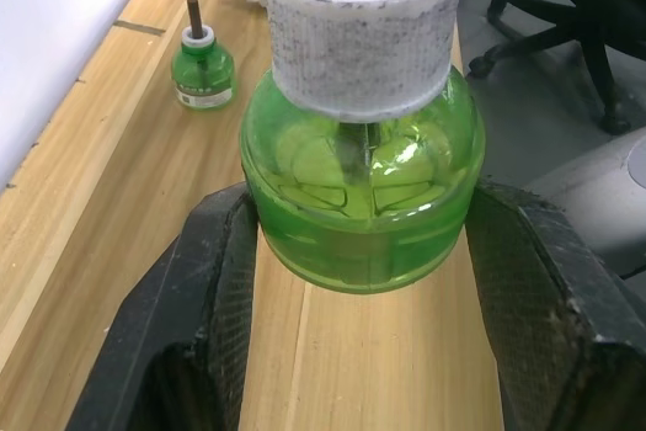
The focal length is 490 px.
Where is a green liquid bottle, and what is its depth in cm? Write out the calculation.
Pixel: (362, 203)
Endpoints: (249, 183), (475, 181)
Apparent size = √((475 - 249)² + (183 - 181)²) = 226 px
Real size ≈ 3.8 cm
Depth = focal length × real size / apparent size = 490 × 3.8 / 226 = 8.2 cm
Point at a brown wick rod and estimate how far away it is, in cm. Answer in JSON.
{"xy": [195, 19], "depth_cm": 31.2}
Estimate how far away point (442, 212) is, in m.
0.080
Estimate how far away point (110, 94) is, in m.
0.351
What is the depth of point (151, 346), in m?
0.056
